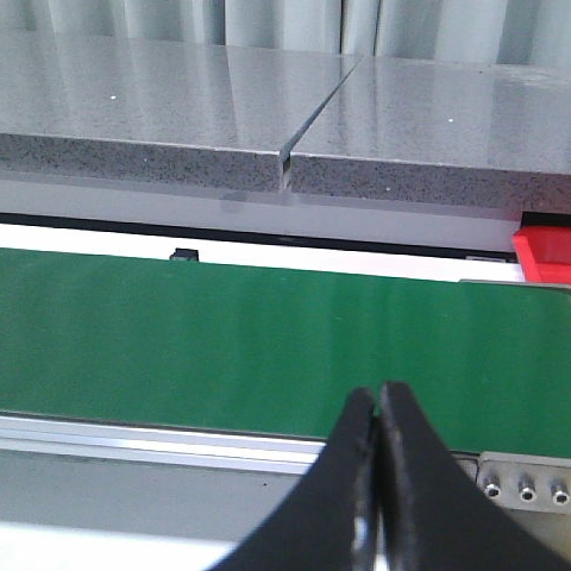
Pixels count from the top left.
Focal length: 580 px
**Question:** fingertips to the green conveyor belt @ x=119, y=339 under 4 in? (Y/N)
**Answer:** N

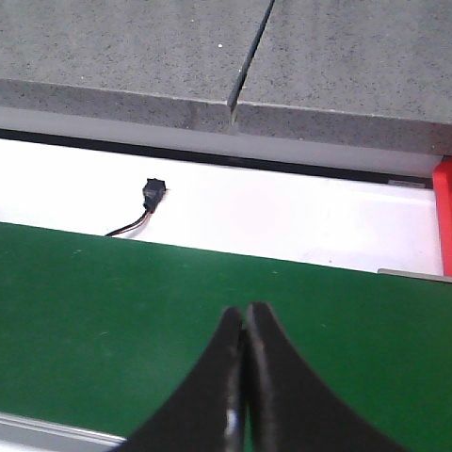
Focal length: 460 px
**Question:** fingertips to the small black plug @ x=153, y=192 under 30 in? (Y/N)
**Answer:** Y

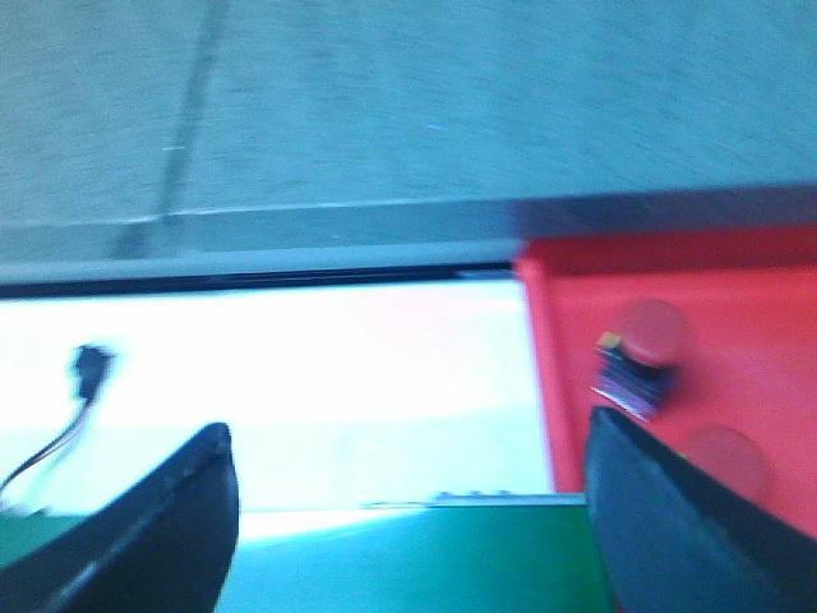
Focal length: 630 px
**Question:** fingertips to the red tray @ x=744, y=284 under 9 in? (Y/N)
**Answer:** N

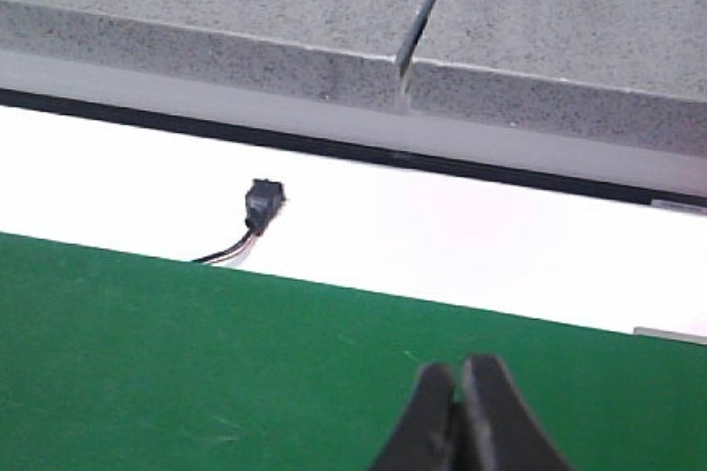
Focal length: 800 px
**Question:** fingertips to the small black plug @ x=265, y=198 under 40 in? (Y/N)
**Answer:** Y

